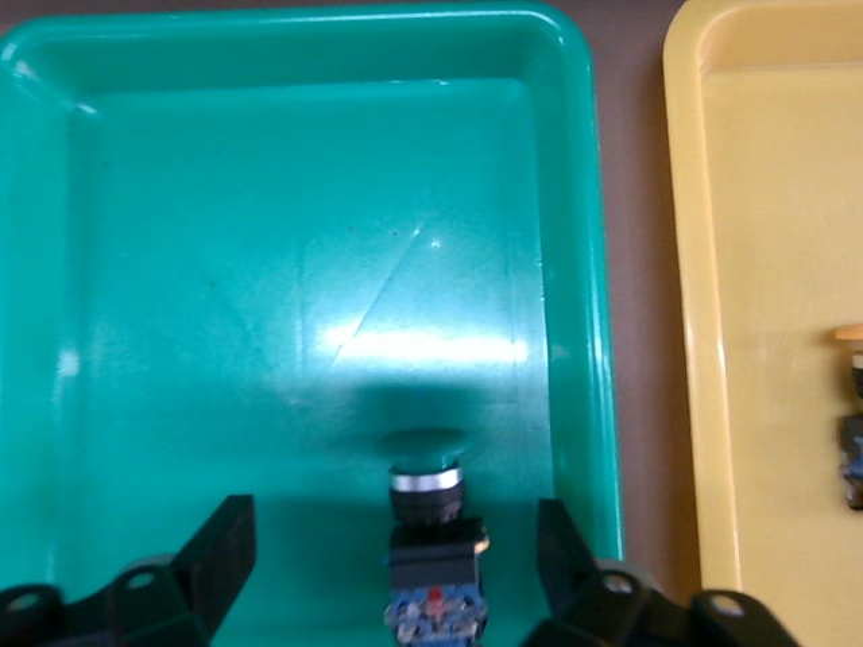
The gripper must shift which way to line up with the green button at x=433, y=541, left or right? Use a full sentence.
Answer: The lateral correction needed for the green button at x=433, y=541 is to the right.
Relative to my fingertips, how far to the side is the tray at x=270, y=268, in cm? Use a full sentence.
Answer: Laterally, the tray at x=270, y=268 lies away from the gripper tips by 6.1 cm to the left.
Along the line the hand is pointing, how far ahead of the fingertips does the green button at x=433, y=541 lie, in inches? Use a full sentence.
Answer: Ignoring sideways offset, the green button at x=433, y=541 is ahead of the fingertips along the gripper's axis by 1.0 in.
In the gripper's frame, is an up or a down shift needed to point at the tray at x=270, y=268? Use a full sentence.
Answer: In the tool frame, the vertical direction toward the tray at x=270, y=268 is up.
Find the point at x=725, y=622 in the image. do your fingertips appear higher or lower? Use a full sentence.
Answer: In the image, the fingertips appear higher than the point at x=725, y=622.
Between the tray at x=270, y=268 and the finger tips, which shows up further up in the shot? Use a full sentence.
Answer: The tray at x=270, y=268 is further up in the shot.
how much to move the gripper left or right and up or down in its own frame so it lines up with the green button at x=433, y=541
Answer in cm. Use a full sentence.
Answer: The alignment correction needed for the green button at x=433, y=541 in the end effector's frame is 1.0 cm to the right and 2.3 cm down.
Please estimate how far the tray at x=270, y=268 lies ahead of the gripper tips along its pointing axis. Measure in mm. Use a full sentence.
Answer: The remaining forward travel before the fingers are even with the tray at x=270, y=268 is 77 mm.
